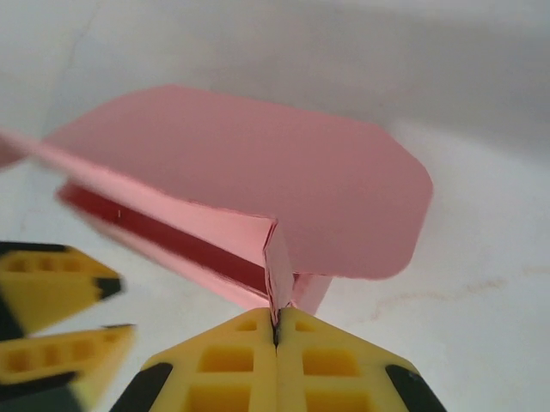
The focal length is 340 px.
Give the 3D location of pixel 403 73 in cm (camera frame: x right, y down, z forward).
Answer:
(7.6, -7.8, 19.7)

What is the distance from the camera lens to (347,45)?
0.699 ft

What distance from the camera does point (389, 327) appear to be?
0.636ft

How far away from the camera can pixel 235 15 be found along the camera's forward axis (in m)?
0.253

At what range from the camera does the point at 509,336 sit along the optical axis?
0.169m

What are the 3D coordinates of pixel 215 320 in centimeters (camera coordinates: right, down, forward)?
(-4.3, 8.4, 24.8)

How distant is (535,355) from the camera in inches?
6.44

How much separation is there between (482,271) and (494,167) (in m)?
0.055

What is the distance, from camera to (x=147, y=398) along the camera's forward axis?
53mm

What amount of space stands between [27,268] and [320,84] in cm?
20.2

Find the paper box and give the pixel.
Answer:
(258, 172)

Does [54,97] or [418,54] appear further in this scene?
[54,97]

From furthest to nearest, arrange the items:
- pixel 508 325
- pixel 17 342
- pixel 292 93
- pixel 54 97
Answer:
pixel 54 97 > pixel 292 93 > pixel 508 325 > pixel 17 342

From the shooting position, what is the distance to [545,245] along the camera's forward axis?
164 mm

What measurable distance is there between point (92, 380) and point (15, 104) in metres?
0.369

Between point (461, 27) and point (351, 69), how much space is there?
6.3 cm

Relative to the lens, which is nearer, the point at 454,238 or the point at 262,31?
the point at 454,238

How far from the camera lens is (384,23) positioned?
20.3 centimetres
